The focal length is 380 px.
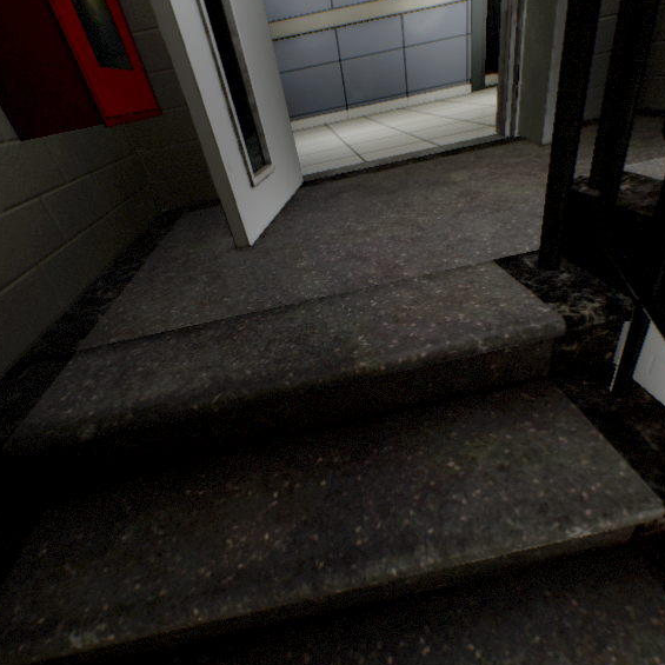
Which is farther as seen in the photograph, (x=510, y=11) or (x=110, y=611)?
(x=510, y=11)

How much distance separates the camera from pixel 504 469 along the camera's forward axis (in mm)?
716

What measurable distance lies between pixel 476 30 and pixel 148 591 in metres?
6.10

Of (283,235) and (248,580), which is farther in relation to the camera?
(283,235)

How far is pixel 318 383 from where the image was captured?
78cm

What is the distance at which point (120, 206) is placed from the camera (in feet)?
5.91

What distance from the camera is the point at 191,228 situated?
187cm

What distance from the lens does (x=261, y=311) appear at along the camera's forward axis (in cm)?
104

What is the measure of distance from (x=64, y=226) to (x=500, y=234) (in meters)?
1.51

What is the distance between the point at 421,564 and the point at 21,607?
701 millimetres

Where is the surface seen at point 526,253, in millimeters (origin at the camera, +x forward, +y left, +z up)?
(1025, -539, 220)

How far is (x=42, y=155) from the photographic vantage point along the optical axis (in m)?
1.34

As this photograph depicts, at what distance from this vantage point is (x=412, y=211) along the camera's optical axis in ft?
4.86

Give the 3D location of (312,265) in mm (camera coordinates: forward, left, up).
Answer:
(1229, 63, 221)

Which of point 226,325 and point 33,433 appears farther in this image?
point 226,325

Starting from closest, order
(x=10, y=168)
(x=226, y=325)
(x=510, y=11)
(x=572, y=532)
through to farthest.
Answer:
(x=572, y=532) → (x=226, y=325) → (x=10, y=168) → (x=510, y=11)

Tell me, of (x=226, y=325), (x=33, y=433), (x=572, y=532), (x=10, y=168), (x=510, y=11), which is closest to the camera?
(x=572, y=532)

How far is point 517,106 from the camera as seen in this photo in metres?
2.15

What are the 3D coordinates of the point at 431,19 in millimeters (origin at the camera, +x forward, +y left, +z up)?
(4471, -1212, 3823)

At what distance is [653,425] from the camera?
727 mm

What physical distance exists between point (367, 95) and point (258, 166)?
4.06 metres

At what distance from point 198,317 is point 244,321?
0.16 metres

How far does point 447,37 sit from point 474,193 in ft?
14.6
